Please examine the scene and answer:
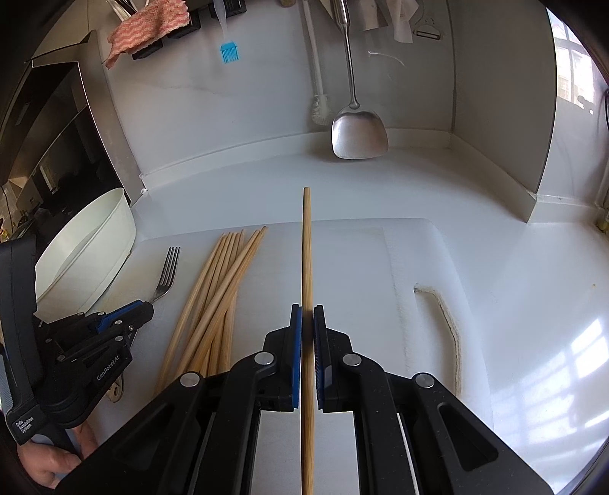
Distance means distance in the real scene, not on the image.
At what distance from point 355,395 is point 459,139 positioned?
19.38 inches

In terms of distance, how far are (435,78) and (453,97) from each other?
56 millimetres

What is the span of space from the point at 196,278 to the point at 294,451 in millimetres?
178

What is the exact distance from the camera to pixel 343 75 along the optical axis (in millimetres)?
326

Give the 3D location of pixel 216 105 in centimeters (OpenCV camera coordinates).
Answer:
(-18.1, -31.0, 37.1)

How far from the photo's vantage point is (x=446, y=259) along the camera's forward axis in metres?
0.186

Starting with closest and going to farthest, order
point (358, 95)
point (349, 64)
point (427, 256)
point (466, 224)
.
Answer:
point (427, 256), point (466, 224), point (349, 64), point (358, 95)

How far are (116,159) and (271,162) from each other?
0.379 meters

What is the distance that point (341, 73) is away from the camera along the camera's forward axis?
323mm

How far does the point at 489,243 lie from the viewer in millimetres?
203

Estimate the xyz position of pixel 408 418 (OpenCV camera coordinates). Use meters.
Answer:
(0.031, 0.049, 0.055)

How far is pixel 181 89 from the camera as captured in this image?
1.098 feet

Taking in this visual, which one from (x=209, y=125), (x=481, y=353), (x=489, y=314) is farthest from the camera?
(x=209, y=125)

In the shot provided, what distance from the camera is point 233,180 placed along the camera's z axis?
1.273ft

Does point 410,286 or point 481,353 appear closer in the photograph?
point 481,353

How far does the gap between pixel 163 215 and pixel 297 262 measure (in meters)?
0.295

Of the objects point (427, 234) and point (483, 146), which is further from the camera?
point (483, 146)

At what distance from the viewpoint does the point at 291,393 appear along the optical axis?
0.063 metres

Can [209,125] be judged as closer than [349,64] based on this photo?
No

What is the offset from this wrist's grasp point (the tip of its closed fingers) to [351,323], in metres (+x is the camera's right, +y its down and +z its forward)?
(0.031, 0.009, 0.030)

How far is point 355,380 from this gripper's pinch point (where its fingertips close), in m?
0.065

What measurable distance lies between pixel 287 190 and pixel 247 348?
0.774ft

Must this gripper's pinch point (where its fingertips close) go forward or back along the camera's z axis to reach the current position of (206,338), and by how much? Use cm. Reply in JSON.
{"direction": "forward", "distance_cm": 2.4}

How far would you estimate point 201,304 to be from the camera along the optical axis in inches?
7.27

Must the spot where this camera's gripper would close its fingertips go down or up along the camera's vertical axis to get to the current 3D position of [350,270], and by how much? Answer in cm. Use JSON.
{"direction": "up", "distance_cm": 2.8}

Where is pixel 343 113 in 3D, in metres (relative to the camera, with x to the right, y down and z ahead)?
(0.061, -0.238, 0.325)

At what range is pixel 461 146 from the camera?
0.347 meters
